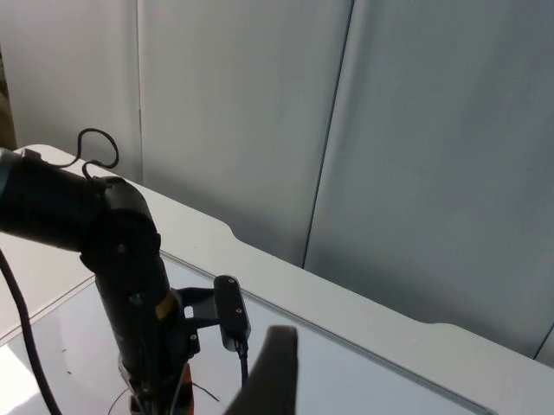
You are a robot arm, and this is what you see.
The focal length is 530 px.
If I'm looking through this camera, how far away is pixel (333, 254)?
Roughly 90.0 centimetres from the viewpoint.
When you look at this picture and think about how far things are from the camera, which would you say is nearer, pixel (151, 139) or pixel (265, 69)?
It's pixel (265, 69).
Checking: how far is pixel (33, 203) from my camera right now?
Approximately 33.6 centimetres.
